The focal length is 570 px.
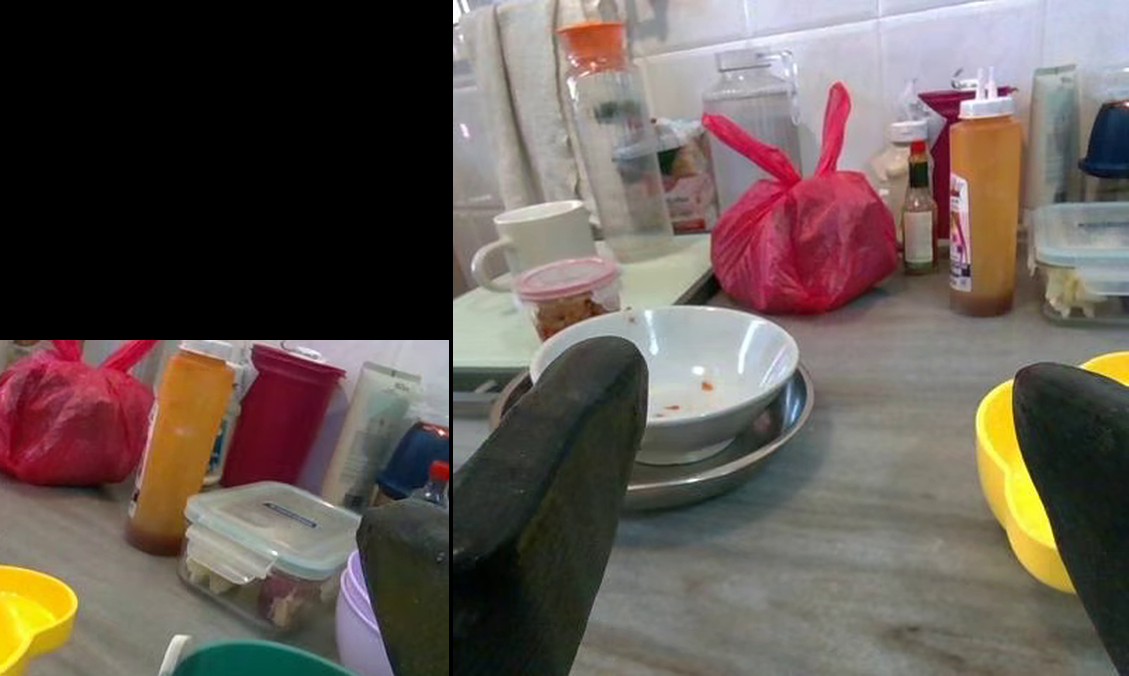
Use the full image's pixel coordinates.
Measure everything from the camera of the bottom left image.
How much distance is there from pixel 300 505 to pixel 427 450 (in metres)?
0.151

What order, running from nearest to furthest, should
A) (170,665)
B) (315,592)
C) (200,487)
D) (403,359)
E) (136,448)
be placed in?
(170,665) < (315,592) < (200,487) < (136,448) < (403,359)

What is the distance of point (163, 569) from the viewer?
435 mm

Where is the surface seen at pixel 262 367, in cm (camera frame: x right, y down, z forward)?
(3.9, -15.1, 61.4)

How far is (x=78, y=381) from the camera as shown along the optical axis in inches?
20.00

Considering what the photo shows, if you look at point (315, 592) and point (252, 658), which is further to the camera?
point (315, 592)

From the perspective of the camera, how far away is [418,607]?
0.082 meters

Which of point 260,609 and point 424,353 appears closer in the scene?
point 260,609

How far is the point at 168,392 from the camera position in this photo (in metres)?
0.421

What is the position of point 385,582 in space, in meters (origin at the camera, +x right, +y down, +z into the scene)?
(0.024, 0.011, 0.092)

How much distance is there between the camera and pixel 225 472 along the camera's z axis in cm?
65.4

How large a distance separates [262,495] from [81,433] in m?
0.171

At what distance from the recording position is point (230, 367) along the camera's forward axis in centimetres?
42.5

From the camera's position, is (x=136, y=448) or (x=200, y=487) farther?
(x=136, y=448)

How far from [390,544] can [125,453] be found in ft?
1.513

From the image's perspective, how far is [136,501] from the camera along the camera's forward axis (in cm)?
44.9

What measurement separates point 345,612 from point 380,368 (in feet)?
1.174

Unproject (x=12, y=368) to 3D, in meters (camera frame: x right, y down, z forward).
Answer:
(-0.221, -0.146, 0.566)

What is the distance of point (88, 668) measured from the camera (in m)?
0.295

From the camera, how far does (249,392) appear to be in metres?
0.627

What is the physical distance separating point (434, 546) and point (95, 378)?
0.473 m

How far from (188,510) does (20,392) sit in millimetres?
215

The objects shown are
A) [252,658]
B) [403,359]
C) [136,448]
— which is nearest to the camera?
[252,658]
